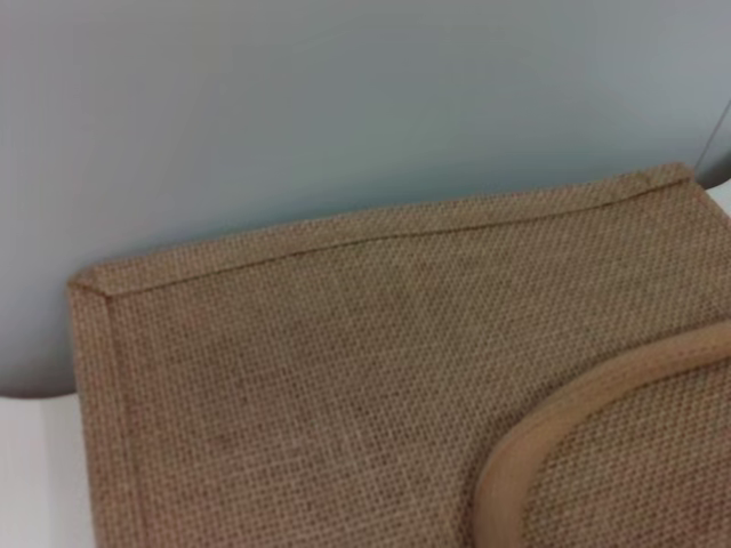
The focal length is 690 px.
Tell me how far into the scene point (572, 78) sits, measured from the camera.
Its depth is about 10.8 in.
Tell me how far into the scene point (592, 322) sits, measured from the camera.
Its depth is about 9.7 in.
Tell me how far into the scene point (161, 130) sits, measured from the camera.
Its depth is about 8.7 in.
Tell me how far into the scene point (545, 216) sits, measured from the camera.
Its depth is about 10.9 in.
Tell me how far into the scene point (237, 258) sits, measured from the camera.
Its depth is about 9.9 in.
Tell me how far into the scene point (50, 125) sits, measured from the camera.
Its depth is about 8.1 in.
